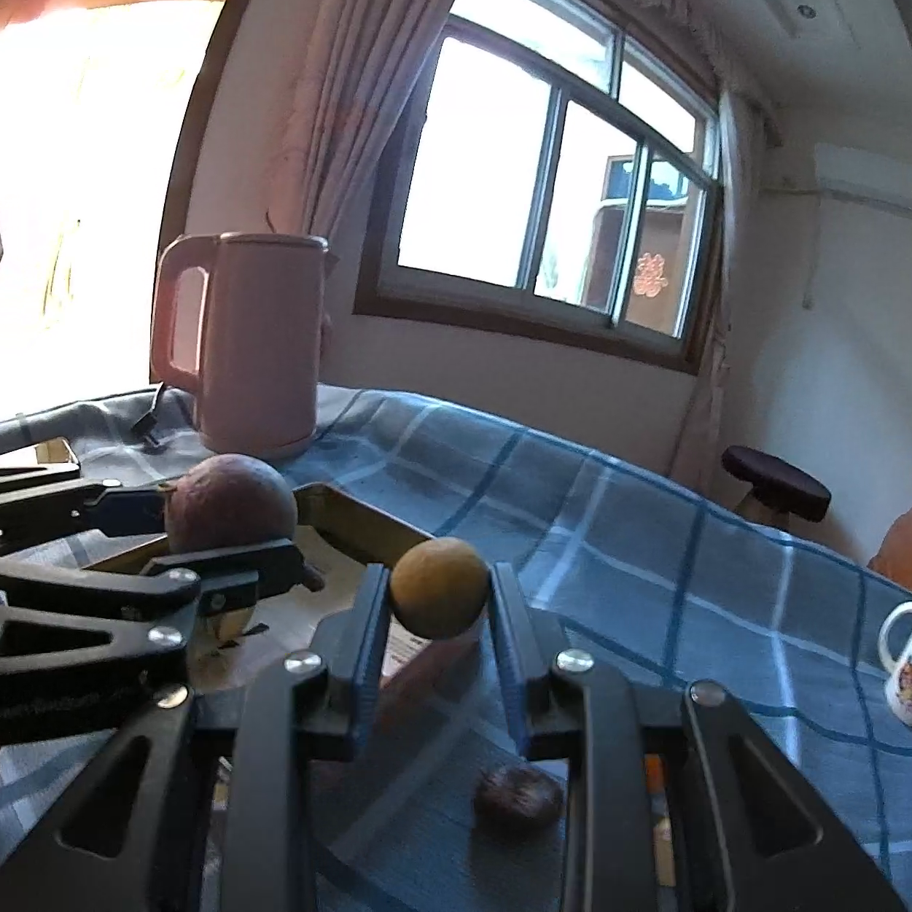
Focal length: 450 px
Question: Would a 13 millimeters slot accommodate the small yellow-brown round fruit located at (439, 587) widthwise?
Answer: No

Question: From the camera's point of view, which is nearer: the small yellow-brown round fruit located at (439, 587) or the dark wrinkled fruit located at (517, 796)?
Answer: The small yellow-brown round fruit

